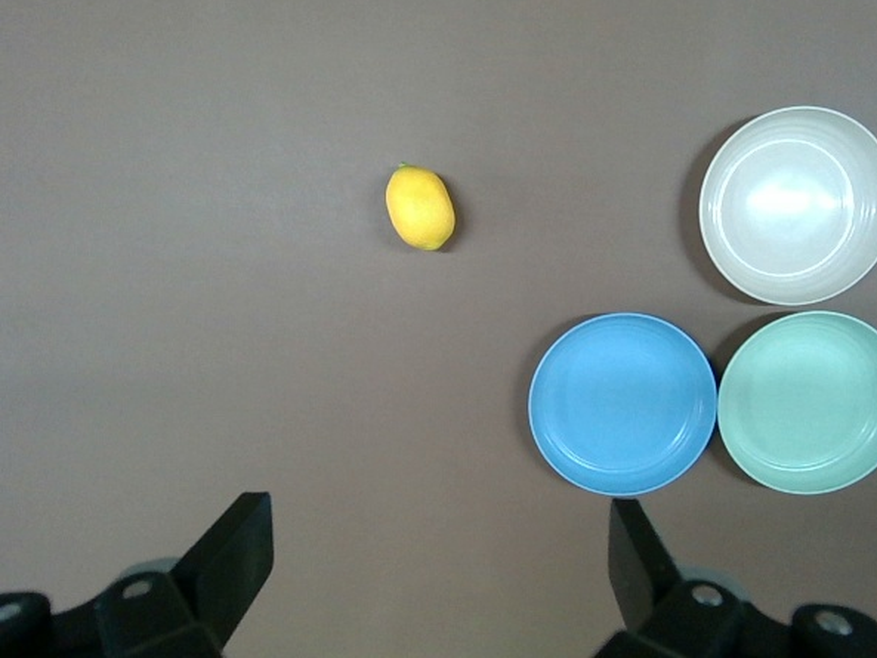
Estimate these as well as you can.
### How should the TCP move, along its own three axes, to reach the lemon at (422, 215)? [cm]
left 4.4 centimeters, up 11.8 centimeters, forward 39.8 centimeters

